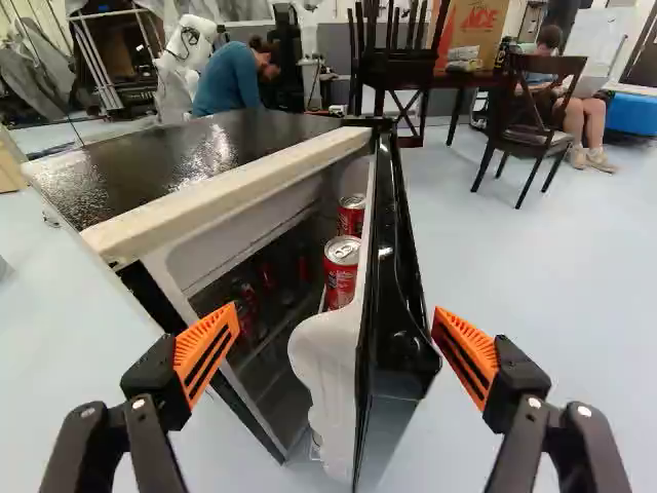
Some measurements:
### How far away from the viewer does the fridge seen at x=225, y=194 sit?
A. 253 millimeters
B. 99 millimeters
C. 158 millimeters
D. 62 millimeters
A

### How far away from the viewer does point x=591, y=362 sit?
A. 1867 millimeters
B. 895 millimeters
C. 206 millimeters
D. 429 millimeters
B

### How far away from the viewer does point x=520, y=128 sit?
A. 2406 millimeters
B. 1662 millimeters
B

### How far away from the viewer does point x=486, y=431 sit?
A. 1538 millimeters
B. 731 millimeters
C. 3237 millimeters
B

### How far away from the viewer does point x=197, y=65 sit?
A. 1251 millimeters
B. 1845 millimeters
B

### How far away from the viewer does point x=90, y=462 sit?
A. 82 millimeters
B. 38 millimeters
A

